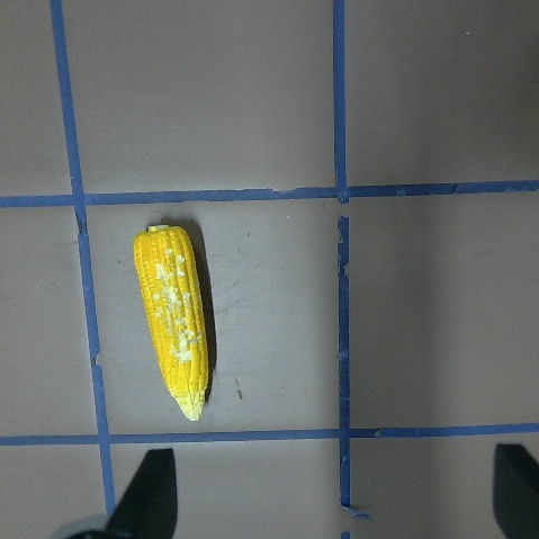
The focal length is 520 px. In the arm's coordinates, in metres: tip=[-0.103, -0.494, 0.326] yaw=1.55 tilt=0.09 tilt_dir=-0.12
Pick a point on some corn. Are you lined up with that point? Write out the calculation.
Corn: pixel (176, 324)
Where the gripper would land: (306, 263)
Offset right in the image ≈ -0.116 m
Offset up in the image ≈ -0.047 m
Image right, in the arm's axes = (cos(yaw), sin(yaw)) = (cos(1.55), sin(1.55)) = (0.021, 1.000)
Image up, in the arm's axes = (-sin(yaw), cos(yaw)) = (-1.000, 0.021)
Move = offset right * image right + offset up * image up = -0.116 * (0.021, 1.000) + (-0.047) * (-1.000, 0.021) = (0.045, -0.117) m
Target = tip + move = (-0.103, -0.494) + (0.045, -0.117) = (-0.058, -0.611) m
Distance to move = sqrt(0.045^2 + (-0.117)^2) = 0.125 m
Lined up (within 0.02 m)? 0.125 >= 0.02, so no
